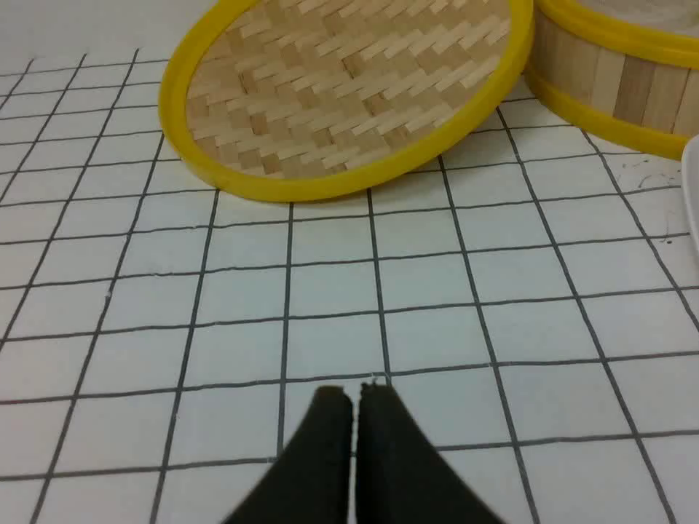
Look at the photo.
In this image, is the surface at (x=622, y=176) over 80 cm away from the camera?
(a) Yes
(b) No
(b) No

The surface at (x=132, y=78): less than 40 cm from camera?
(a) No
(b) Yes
(a) No

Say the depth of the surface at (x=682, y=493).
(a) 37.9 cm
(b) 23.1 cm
(b) 23.1 cm

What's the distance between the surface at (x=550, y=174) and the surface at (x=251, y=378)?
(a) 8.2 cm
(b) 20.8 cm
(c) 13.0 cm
(b) 20.8 cm

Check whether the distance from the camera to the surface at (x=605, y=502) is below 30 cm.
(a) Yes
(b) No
(a) Yes

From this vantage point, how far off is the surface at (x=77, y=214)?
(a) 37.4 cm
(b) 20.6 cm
(a) 37.4 cm

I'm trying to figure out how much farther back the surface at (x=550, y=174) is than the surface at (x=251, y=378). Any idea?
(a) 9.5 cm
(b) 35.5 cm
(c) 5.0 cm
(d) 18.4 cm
(a) 9.5 cm

